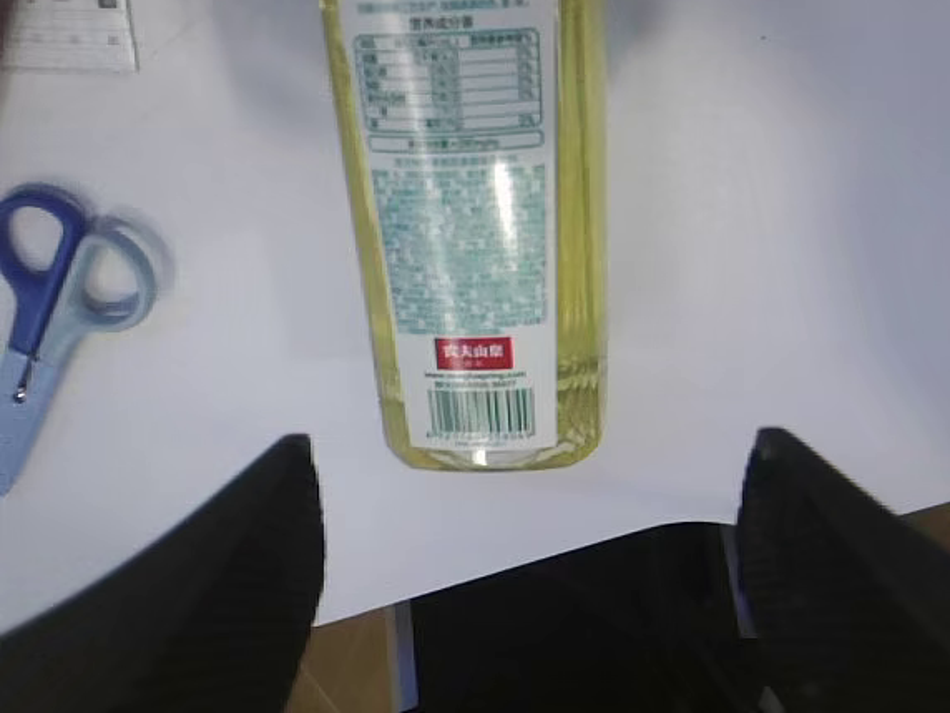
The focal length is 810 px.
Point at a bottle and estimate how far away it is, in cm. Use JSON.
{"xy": [464, 180], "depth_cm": 17.5}
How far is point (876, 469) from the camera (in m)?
0.28
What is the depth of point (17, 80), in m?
0.24
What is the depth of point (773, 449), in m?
0.11
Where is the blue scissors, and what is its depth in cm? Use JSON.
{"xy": [52, 280], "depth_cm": 25.6}
